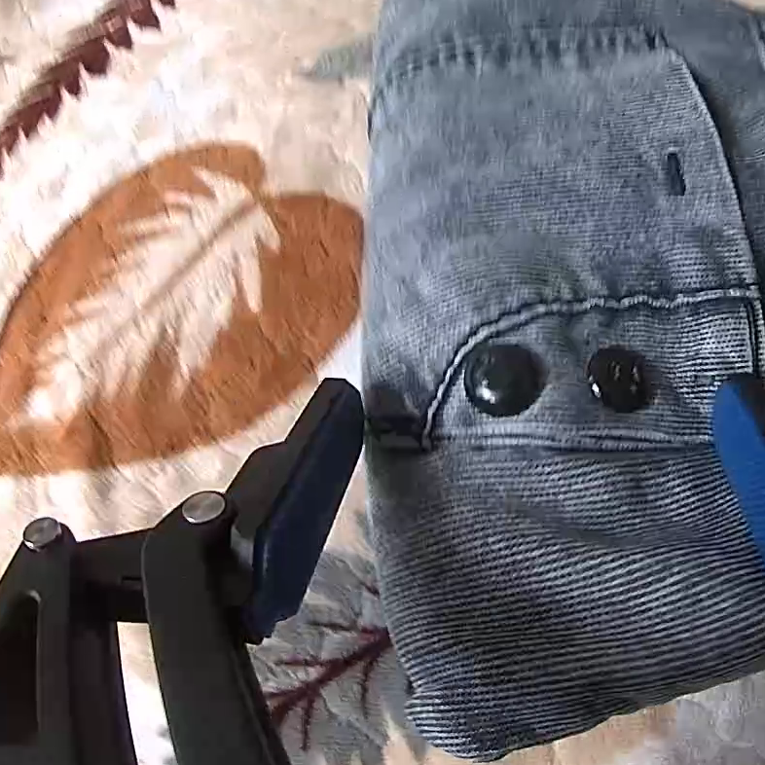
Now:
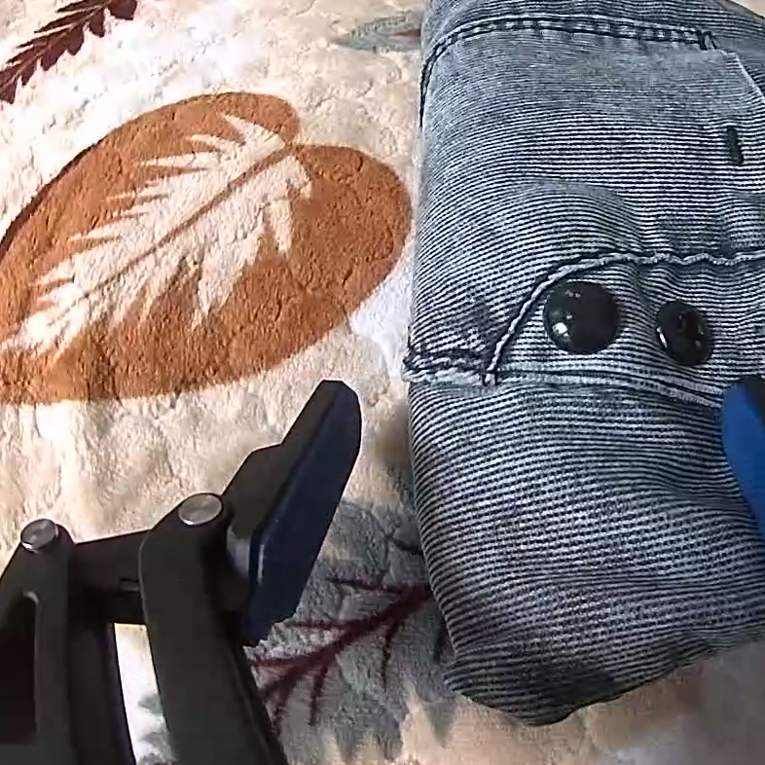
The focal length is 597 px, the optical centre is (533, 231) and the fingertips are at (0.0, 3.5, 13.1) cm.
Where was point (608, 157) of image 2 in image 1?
[538, 201]
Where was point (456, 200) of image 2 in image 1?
[386, 262]
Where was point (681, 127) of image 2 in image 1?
[617, 159]
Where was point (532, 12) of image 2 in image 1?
[467, 40]
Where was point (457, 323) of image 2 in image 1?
[393, 389]
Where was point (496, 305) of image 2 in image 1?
[423, 371]
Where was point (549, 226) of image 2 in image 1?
[470, 286]
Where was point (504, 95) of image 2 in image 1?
[432, 144]
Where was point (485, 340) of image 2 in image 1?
[417, 406]
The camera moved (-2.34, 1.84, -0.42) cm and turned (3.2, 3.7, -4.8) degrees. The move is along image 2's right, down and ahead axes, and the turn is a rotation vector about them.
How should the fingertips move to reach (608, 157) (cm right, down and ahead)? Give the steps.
Same point in image 1: (538, 201)
Lens distortion: small
Without the rotation = (538, 201) rotated by (-3.2, -3.7, 4.8) degrees = (501, 233)
Disparity in x = 501 - 608 = -107 px
Pixels from centre = 501 - 533 = -32 px
Depth = (focal length * move right - pixels from centre * move ahead) / disparity = (597 * (-2.34) - (-32) * (-0.42)) / (-107) = (-1396.98 - 13.44) / (-107) = -1410.42 / (-107) = 13.2 cm
Right of the camera = (x - centre x) * depth / focal length = (608 - 533) * 13.2 / 597 = 1.7 cm
Down from the camera = (y - centre y) * depth / focal length = (157 - 231) * 13.2 / 597 = -1.6 cm
Offset = (right, down, depth) - fingertips = (1.7, -1.6, 13.2) - (0.0, 3.5, 13.1) = (1.7, -5.1, 0.1) cm
Between the fingers? no
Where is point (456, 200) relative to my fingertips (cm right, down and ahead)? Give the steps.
Same point in image 1: (386, 262)
Lens distortion: small
Without the rotation = (386, 262) rotated by (-3.2, -3.7, 4.8) degrees = (340, 282)
Disparity in x = 340 - 456 = -116 px
Pixels from centre = 340 - 533 = -193 px
Depth = (focal length * move right - pixels from centre * move ahead) / disparity = (597 * (-2.34) - (-193) * (-0.42)) / (-116) = (-1396.98 - 81.06) / (-116) = -1478.04 / (-116) = 12.7 cm
Right of the camera = (x - centre x) * depth / focal length = (456 - 533) * 12.7 / 597 = -1.6 cm
Down from the camera = (y - centre y) * depth / focal length = (200 - 231) * 12.7 / 597 = -0.7 cm
Offset = (right, down, depth) - fingertips = (-1.6, -0.7, 12.7) - (0.0, 3.5, 13.1) = (-1.6, -4.2, -0.4) cm
Between the fingers? no
